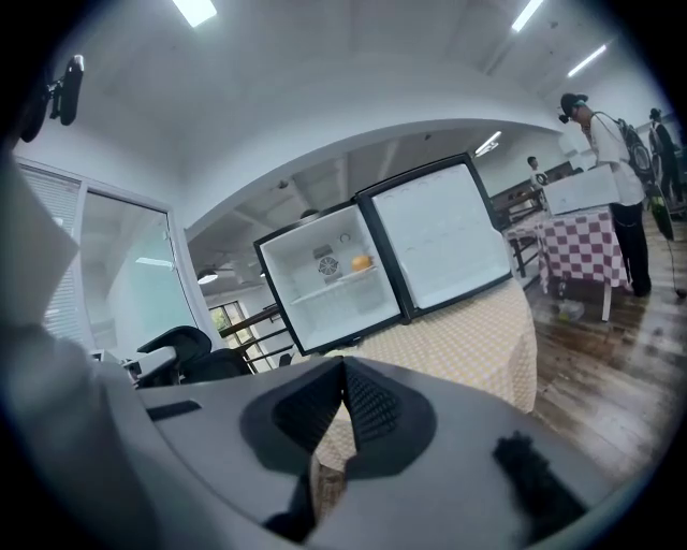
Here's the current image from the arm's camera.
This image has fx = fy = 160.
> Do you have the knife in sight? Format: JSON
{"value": false}
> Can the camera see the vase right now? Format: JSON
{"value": false}
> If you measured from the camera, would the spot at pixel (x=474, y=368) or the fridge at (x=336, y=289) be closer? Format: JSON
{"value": "spot at pixel (x=474, y=368)"}
